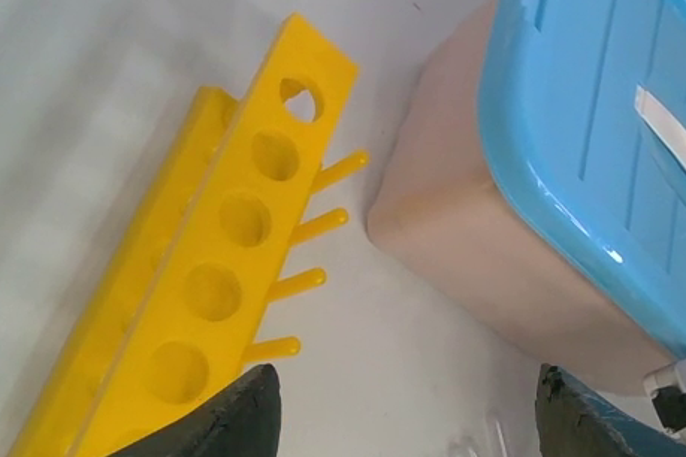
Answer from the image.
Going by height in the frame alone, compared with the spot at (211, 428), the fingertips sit higher.
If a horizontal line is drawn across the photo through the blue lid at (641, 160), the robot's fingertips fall below it.
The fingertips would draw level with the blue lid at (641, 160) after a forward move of 20.0cm.
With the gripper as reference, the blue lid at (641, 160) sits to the right.
